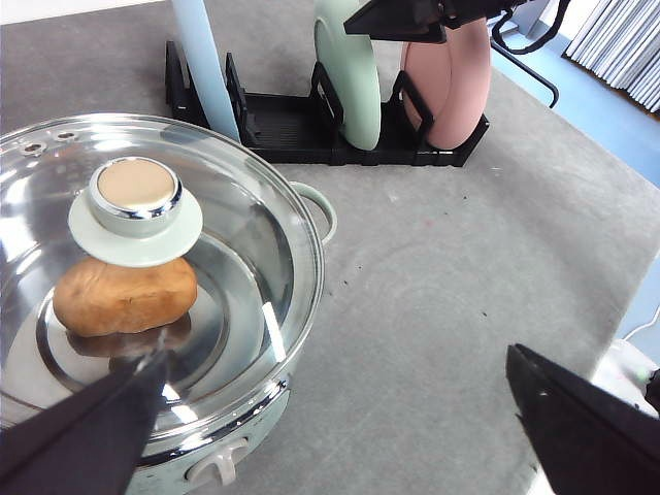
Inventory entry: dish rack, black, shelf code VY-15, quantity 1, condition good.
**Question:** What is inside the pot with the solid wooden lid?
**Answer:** The pot's lid is clear, not wooden, and a brown potato-like item can be seen under it.

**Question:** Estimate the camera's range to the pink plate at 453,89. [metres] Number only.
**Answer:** 0.561

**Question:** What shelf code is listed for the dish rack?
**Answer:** VY-15

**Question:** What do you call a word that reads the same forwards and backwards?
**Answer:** A palindrome

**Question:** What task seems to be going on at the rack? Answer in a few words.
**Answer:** Handling plates in a rack

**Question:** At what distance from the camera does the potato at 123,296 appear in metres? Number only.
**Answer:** 0.320

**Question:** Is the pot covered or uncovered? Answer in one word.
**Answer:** Covered

